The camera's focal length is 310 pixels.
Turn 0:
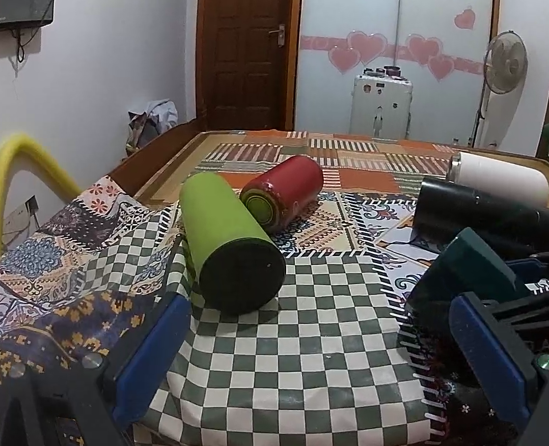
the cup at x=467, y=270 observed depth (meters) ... 0.16
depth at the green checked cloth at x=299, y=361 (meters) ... 0.19
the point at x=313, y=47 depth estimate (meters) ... 1.94
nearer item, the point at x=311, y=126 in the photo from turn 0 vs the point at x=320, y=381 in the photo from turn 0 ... point at x=320, y=381 in the photo from turn 0
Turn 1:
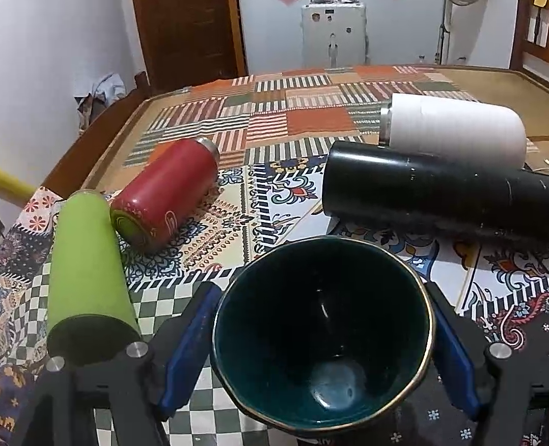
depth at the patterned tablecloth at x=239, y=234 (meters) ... 0.27
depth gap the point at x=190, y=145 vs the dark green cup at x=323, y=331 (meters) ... 0.16
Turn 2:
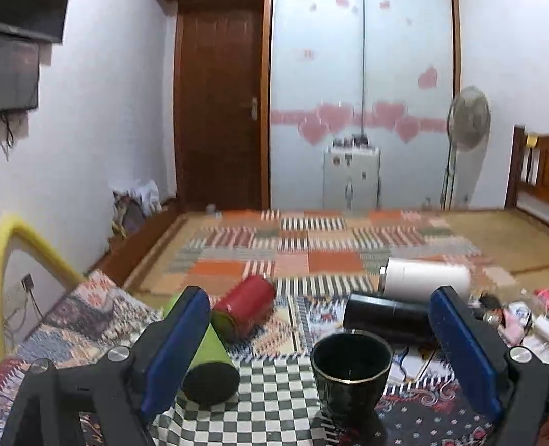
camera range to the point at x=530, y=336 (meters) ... 0.53
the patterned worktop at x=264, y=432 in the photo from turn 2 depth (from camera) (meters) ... 0.27
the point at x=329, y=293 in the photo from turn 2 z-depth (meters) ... 0.87
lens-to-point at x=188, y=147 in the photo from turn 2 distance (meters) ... 2.92
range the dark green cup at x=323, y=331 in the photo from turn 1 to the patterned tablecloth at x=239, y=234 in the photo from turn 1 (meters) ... 0.15
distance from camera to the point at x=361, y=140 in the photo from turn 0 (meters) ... 1.34
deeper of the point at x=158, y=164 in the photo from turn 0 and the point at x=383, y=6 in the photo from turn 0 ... point at x=383, y=6 in the photo from turn 0
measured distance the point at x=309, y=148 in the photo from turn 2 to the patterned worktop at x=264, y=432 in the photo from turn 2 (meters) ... 2.18
